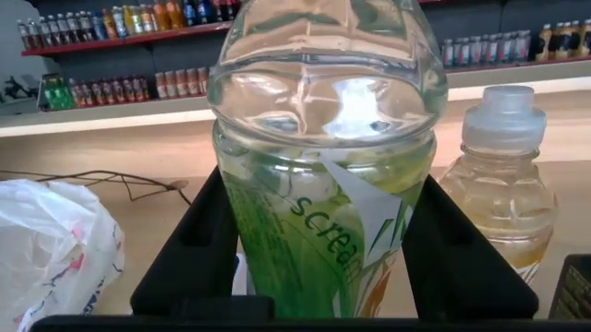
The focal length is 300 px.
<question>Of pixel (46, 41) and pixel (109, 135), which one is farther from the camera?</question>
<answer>pixel (46, 41)</answer>
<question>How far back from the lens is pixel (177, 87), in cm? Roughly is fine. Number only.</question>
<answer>208</answer>
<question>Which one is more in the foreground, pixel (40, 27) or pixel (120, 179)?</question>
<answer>pixel (120, 179)</answer>
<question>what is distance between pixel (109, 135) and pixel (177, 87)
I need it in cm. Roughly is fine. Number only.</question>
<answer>151</answer>
